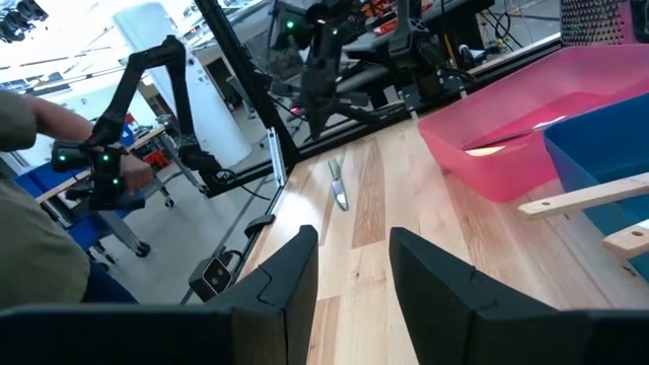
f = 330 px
Query: Depth of the surface at [533, 191] from the viewer? Measure in inches.
Result: 14.1 inches
Query: What's the camera depth reading for the surface at [214, 136]? Measure in inches.
Result: 182.8 inches
Query: Find the depth of the surface at [147, 95]. Measure in inches.
Result: 177.9 inches
